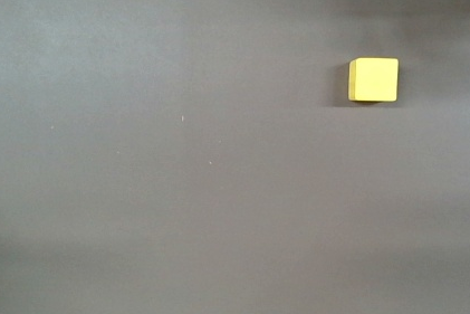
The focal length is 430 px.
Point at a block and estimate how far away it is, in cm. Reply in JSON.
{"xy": [375, 81], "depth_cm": 50.8}
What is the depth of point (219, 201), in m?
0.583
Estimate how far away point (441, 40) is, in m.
0.549
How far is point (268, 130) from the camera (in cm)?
56.8
